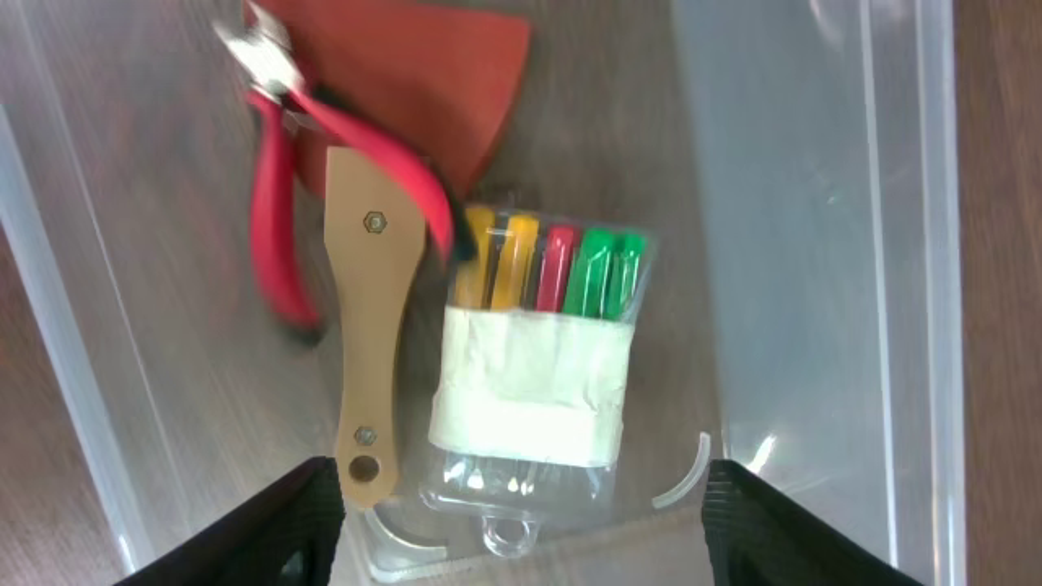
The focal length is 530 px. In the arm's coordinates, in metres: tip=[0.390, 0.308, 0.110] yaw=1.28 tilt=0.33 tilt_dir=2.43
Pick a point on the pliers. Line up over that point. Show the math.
Pliers: at (280, 91)
Where the gripper would land: (482, 365)
Offset right in the image ≈ -0.065 m
Offset up in the image ≈ 0.089 m
Image right, in the arm's axes = (cos(yaw), sin(yaw)) = (cos(1.28), sin(1.28)) = (0.287, 0.958)
Image up, in the arm's axes = (-sin(yaw), cos(yaw)) = (-0.958, 0.287)
Move = offset right · image right + offset up · image up = -0.065 · (0.287, 0.958) + 0.089 · (-0.958, 0.287) = (-0.104, -0.037) m
Goal = tip + move = (0.390, 0.308) + (-0.104, -0.037) = (0.286, 0.271) m
Length of the move = √((-0.104)² + (-0.037)²) = 0.110 m
Lined up to begin with (within 0.02 m)? 0.110 ≥ 0.02, so no
